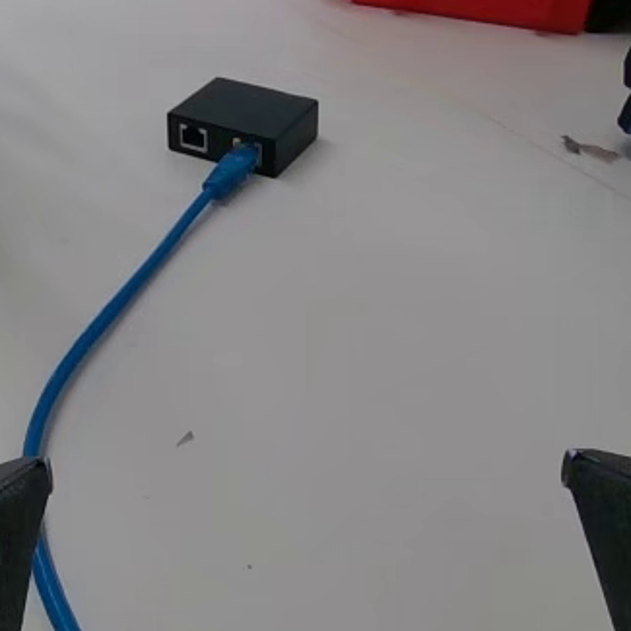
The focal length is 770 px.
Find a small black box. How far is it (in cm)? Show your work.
Position in the image: (232, 113)
Edge pixels: (173, 109), (311, 142)
Size in the image = √((311 − 173)² + (142 − 109)²) = 142 px
True size ≈ 6.3 cm
Distance from the camera = focal length × true size / size in the image = 770 × 6.3 / 142 = 34.2 cm
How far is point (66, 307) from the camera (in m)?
0.27
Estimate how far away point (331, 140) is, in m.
0.36
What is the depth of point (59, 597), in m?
0.18
